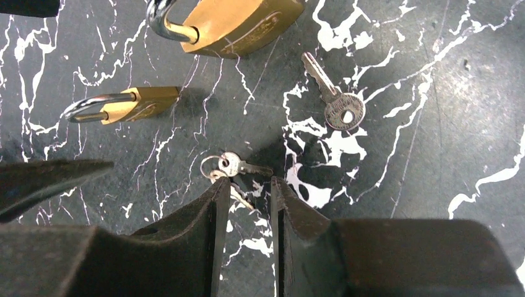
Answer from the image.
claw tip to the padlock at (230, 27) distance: 8.0 cm.
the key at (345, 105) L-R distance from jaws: 4.8 cm right.
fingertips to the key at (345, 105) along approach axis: 1.8 cm.
